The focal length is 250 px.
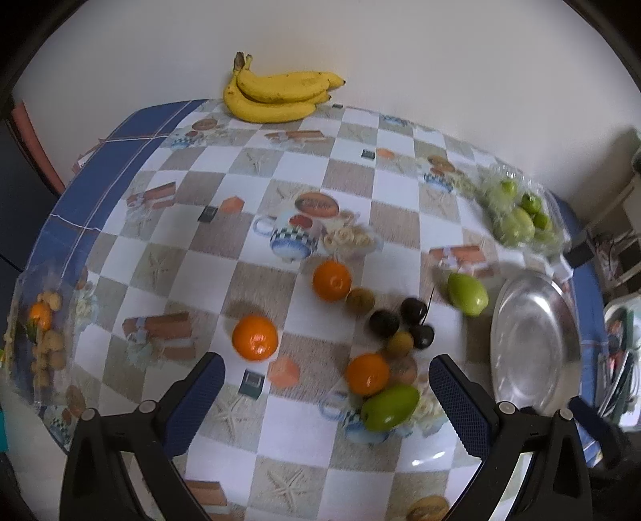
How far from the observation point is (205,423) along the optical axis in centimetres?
18.6

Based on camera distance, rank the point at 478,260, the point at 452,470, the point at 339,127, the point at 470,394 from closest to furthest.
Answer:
the point at 470,394
the point at 452,470
the point at 478,260
the point at 339,127

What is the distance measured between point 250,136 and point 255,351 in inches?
13.14

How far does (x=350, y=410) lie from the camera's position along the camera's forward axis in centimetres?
20.5

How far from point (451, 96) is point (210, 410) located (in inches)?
24.01

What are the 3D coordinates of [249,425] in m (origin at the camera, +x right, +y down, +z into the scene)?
(-0.069, 0.131, 0.191)

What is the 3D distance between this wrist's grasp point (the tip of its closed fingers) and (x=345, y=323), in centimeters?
11.1

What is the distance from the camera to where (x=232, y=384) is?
204 millimetres

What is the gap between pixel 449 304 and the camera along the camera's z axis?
257 mm

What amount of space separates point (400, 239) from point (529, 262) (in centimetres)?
24.7

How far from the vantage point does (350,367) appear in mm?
201

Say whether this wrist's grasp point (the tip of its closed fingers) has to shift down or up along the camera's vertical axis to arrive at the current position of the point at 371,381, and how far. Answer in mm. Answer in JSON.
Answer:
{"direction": "down", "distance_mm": 48}

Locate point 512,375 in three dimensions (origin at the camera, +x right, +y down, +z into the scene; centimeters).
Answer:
(23.6, 11.8, 22.7)

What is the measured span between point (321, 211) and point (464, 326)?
21.6cm

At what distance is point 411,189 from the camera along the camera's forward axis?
31.8cm

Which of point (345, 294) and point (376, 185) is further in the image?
point (376, 185)

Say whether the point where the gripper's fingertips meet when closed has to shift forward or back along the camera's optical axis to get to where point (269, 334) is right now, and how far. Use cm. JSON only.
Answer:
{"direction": "forward", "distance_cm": 7.0}

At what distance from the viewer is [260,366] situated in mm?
214

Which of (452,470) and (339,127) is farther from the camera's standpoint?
(339,127)

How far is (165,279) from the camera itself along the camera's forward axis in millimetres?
237

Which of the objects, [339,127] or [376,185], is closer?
[376,185]

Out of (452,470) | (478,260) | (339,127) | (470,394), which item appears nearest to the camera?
(470,394)

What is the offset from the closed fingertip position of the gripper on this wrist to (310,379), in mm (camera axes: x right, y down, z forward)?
(-13, 55, 84)

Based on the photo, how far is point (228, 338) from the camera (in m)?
0.222

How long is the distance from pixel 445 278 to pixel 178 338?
305 mm

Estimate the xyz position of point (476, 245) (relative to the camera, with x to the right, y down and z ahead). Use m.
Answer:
(0.213, -0.051, 0.295)

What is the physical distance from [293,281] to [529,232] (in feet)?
1.177
